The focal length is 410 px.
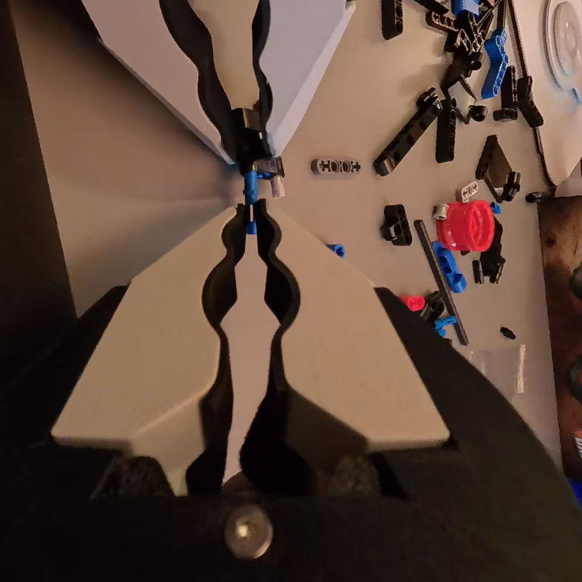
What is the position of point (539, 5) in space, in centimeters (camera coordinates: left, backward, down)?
(-20.4, -33.7, -24.0)

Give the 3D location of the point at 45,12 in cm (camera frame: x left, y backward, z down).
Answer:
(7.1, -10.4, -8.1)

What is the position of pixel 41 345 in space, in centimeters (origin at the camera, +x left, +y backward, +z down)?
(6.3, -9.9, 1.3)

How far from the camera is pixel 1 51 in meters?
0.088

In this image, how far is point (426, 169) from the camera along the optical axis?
24.6 cm

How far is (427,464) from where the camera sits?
66 mm

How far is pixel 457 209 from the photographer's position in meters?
0.252

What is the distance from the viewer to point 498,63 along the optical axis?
11.34 inches

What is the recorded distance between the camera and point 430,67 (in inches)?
9.51

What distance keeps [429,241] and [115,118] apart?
184mm

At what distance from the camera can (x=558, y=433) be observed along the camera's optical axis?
0.418 meters

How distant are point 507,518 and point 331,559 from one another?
0.026 meters

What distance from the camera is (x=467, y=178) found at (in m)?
0.280

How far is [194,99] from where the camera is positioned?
4.39 inches
